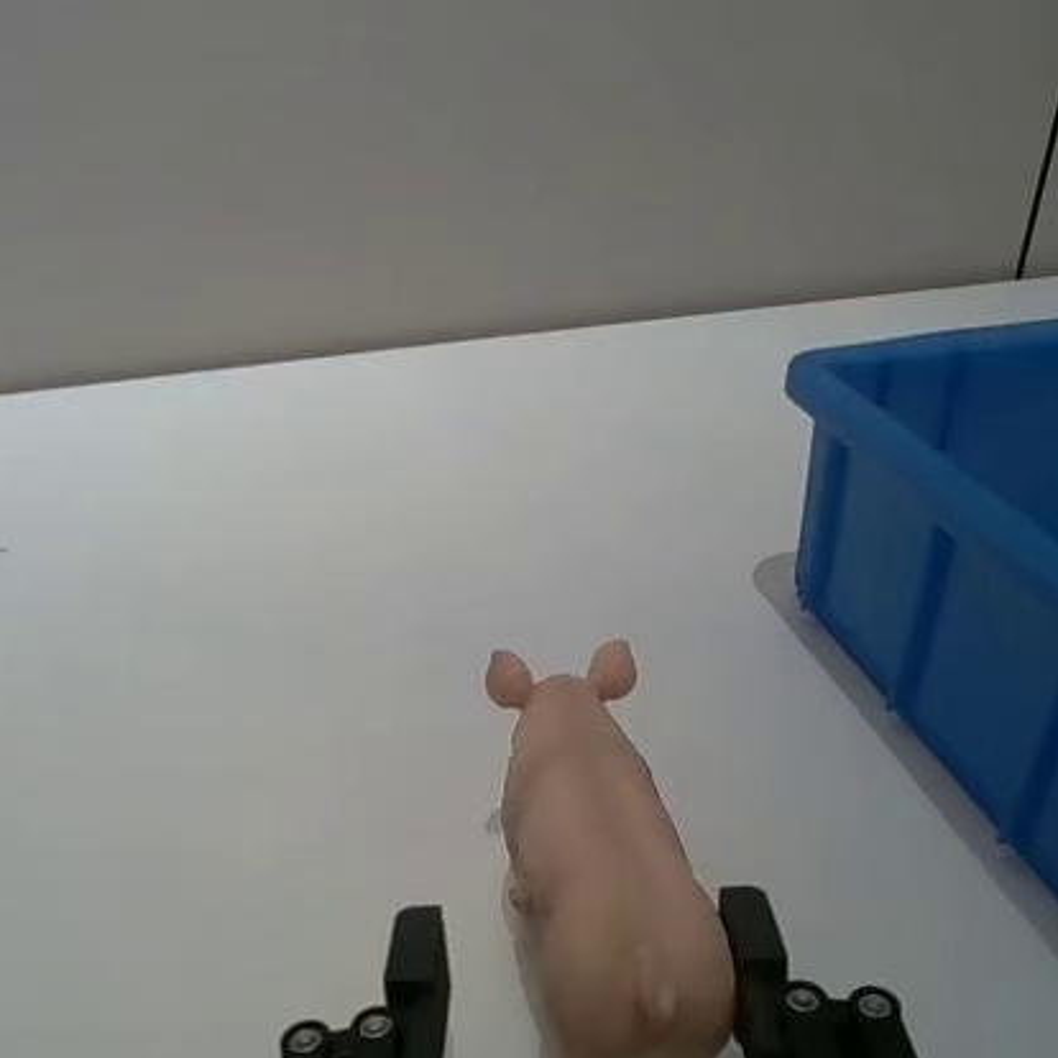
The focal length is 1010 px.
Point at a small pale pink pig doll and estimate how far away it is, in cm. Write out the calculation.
Location: (612, 900)
Edges: (521, 912), (691, 875)
Span in pixels = sqrt((691 - 521)^2 + (912 - 875)^2) = 174 px
Physical span: about 2.9 cm
Distance from the camera = focal length * physical span / span in pixels = 1010 * 2.9 / 174 = 16.8 cm
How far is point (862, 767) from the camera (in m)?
0.244
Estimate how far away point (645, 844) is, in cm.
16.6
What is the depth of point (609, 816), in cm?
17.0
